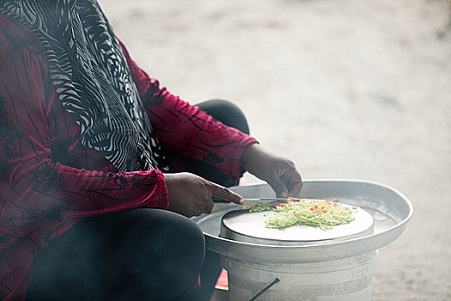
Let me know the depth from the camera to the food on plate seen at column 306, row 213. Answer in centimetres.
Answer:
169.9
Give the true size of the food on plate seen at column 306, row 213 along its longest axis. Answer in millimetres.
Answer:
236
